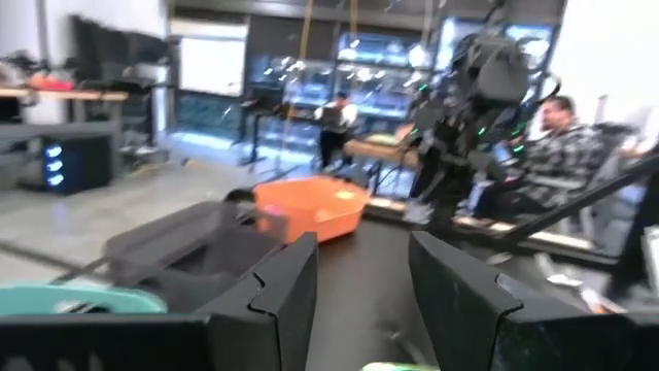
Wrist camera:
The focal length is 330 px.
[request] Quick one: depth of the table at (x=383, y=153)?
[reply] The camera is 202 cm from the table at (x=383, y=153).
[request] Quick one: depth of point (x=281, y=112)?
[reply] The camera is 417 cm from point (x=281, y=112).
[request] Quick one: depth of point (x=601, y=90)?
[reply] The camera is 340 cm from point (x=601, y=90).
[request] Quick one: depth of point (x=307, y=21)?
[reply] The camera is 424 cm from point (x=307, y=21).
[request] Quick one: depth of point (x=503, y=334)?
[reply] The camera is 6 cm from point (x=503, y=334).
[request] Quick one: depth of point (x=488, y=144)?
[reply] The camera is 49 cm from point (x=488, y=144).
